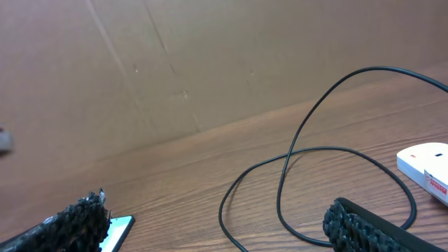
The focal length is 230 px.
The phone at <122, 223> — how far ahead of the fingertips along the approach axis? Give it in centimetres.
21.9

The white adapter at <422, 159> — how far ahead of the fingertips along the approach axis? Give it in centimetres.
16.6

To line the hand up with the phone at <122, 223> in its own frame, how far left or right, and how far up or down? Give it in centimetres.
17.9 left; 25.5 down

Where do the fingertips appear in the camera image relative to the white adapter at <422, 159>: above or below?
below

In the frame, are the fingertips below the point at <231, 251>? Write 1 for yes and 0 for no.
0

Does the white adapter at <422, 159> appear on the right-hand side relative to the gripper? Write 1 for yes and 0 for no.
1

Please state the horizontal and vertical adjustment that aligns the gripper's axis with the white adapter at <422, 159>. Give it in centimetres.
24.8 right; 8.4 down

